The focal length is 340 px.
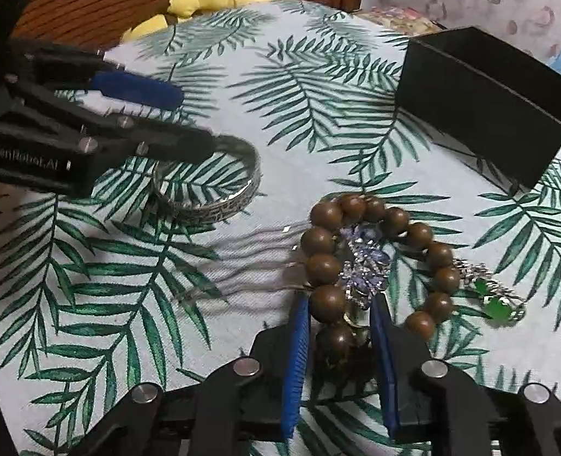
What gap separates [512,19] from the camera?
132.0 centimetres

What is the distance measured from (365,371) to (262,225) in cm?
8.5

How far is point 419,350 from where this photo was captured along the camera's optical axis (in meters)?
0.085

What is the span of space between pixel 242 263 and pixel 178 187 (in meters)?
0.062

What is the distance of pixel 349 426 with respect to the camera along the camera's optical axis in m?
0.109

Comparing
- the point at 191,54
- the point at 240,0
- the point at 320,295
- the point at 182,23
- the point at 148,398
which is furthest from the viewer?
the point at 240,0

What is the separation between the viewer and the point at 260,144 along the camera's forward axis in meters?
0.206

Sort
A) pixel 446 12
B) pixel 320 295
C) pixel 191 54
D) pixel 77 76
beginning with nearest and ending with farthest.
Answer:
1. pixel 320 295
2. pixel 77 76
3. pixel 191 54
4. pixel 446 12

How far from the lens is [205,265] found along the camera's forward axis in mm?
154

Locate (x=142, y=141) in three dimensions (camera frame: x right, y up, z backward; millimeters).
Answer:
(-58, 34, -127)

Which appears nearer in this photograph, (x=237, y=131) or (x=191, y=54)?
(x=237, y=131)

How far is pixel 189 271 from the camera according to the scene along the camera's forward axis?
0.151m

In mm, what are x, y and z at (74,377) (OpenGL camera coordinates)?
(-94, -65, -117)

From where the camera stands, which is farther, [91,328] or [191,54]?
[191,54]

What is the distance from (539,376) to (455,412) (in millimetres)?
102

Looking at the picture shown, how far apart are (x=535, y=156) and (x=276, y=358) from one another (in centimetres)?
20.3

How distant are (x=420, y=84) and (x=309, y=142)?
0.095 m

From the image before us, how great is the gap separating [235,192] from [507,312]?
0.149 metres

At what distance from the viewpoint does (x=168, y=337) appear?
13.2cm

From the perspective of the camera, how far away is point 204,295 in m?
0.144

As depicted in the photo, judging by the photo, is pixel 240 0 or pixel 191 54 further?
pixel 240 0

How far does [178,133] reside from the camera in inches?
5.58

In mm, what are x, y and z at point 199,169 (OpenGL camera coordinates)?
(-48, 33, -191)
